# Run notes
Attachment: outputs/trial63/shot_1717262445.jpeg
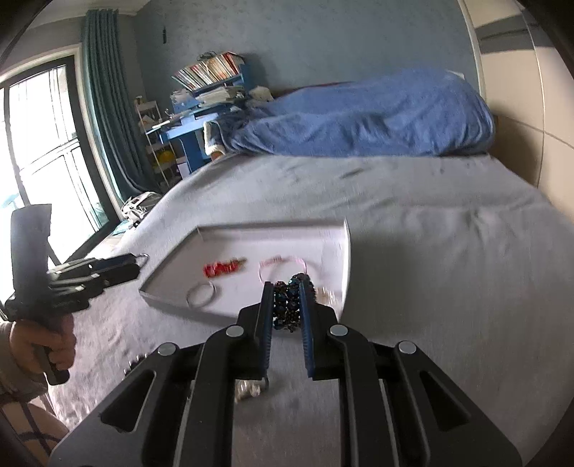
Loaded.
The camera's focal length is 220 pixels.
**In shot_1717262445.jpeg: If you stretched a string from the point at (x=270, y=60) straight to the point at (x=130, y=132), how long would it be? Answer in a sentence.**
I'd say 57.3 in.

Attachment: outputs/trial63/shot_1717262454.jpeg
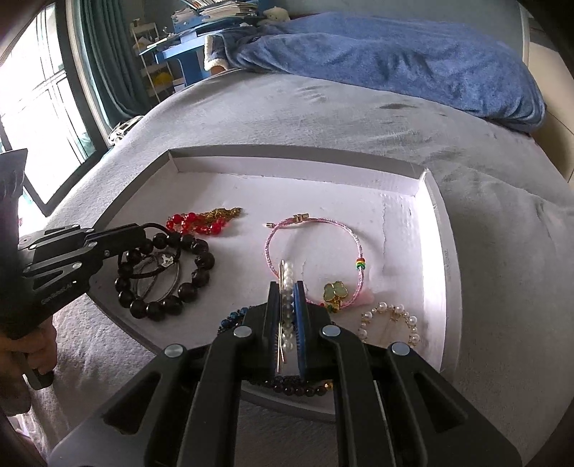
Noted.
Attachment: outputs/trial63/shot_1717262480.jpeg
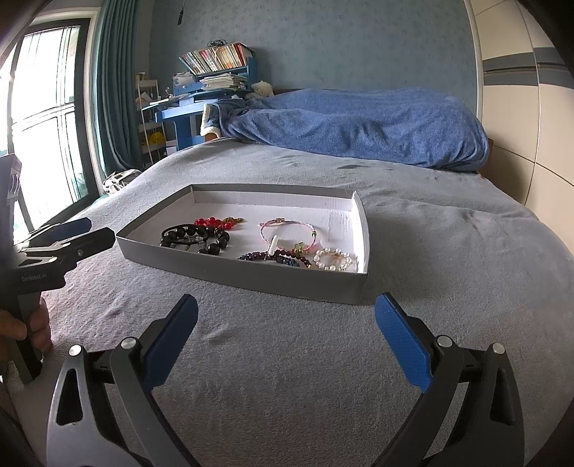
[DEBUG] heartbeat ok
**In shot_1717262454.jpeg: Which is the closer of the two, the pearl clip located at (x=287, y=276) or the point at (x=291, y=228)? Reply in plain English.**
The pearl clip located at (x=287, y=276), by the look of it.

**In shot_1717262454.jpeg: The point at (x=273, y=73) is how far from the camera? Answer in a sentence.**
That's 27.3 in.

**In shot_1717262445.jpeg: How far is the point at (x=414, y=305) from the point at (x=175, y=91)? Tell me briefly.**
~92.1 in

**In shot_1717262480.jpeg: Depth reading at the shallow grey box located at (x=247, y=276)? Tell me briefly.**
Close to 7.5 in.

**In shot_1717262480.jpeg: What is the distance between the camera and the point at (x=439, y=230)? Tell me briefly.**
Somewhere near 11.4 in.

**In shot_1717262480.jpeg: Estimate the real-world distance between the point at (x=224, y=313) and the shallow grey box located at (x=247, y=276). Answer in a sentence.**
It's about 1.5 in.

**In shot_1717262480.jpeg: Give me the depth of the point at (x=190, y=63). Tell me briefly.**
Somewhere near 51.8 in.

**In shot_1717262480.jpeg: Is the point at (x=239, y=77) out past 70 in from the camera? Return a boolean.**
False

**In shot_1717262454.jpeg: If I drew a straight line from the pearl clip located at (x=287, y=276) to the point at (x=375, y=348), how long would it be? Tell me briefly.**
Roughly 3.0 in.

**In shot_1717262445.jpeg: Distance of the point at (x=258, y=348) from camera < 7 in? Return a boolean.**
True

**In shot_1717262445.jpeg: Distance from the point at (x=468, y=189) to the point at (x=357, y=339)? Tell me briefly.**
Roughly 23.0 in.

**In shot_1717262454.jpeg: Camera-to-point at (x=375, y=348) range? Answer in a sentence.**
It's about 2.9 in away.

